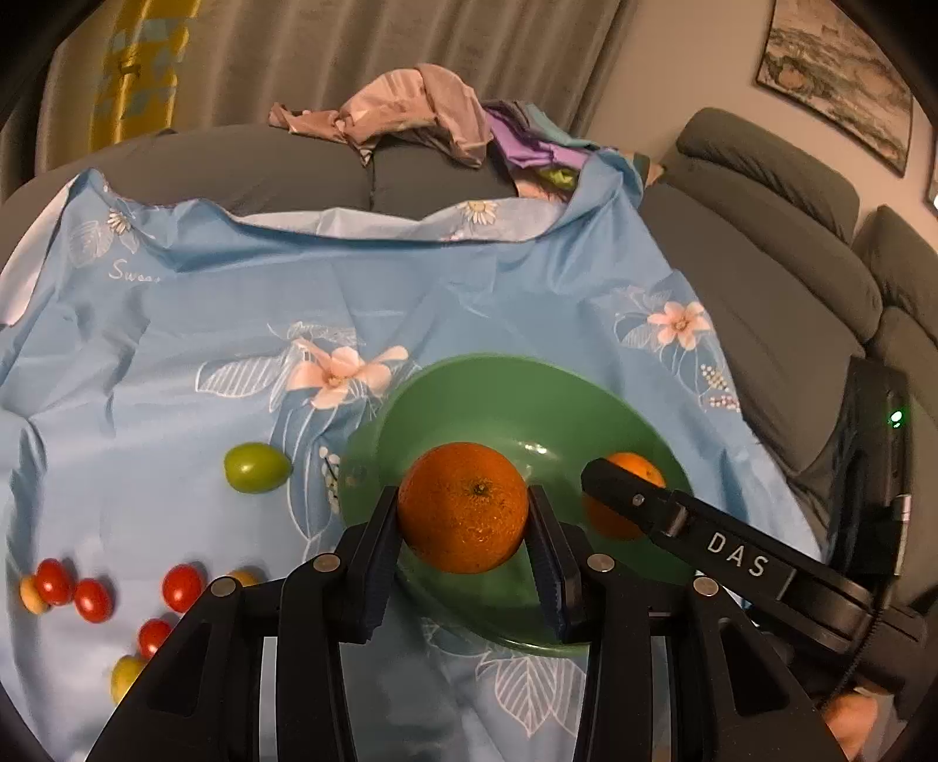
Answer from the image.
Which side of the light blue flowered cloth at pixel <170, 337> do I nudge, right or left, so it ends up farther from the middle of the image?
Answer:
right
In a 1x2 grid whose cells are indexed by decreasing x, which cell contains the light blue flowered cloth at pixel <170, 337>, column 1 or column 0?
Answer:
column 1
